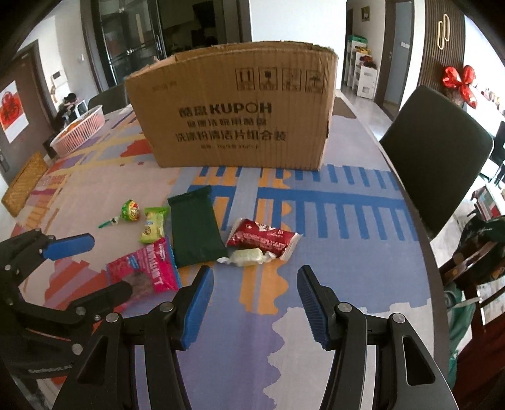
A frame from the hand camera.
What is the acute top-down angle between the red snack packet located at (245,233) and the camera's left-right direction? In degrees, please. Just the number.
19
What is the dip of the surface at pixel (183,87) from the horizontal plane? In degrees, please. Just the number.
87
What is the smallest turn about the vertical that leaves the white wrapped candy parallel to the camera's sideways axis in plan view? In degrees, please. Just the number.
5
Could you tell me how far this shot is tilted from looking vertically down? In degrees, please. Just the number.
40
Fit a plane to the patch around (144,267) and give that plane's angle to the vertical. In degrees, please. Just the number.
81
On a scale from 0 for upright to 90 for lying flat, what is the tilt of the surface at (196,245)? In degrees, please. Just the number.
87
